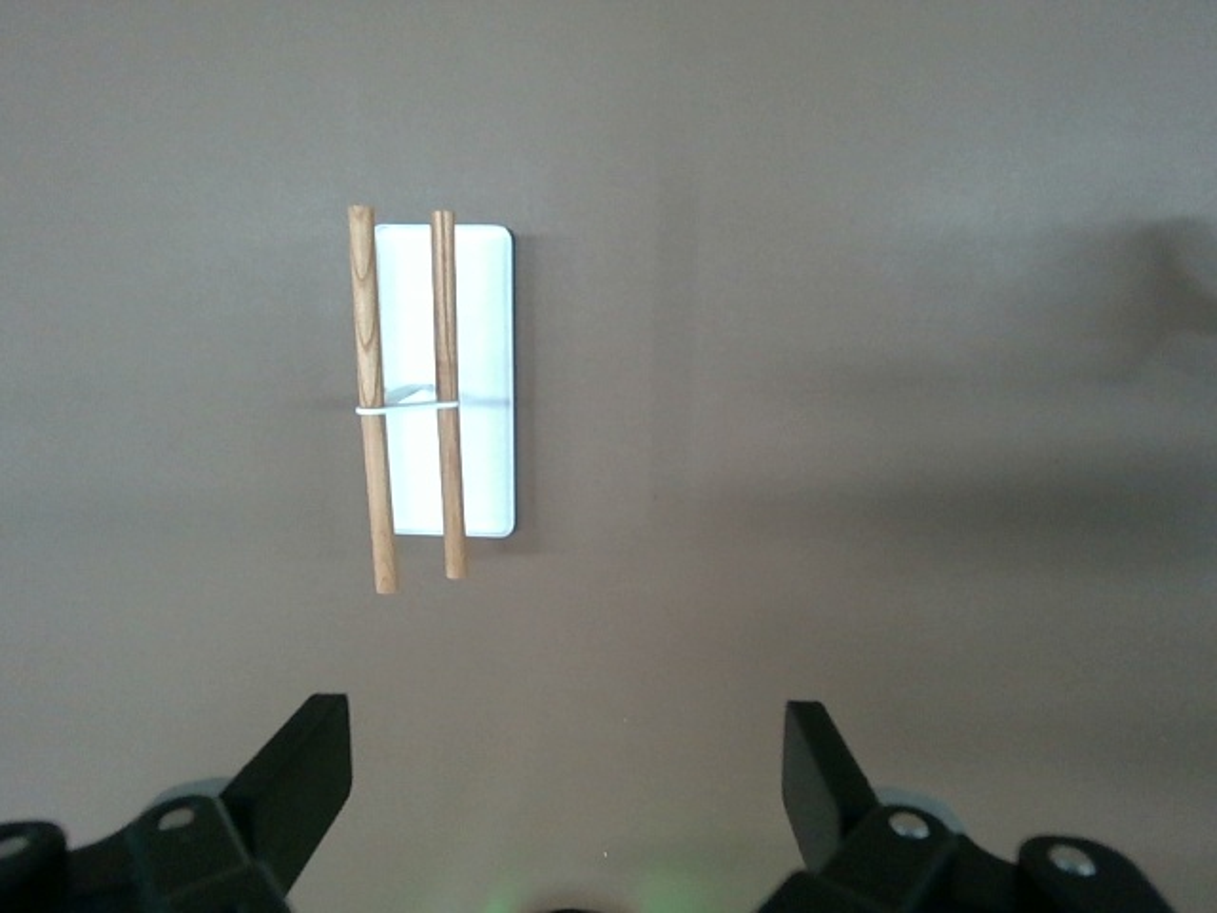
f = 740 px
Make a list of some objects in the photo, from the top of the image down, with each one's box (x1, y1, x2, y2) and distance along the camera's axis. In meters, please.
wooden stick: [348, 205, 397, 593]; 0.425 m
wooden stick: [432, 211, 468, 580]; 0.460 m
white rectangular block: [377, 224, 515, 538]; 0.549 m

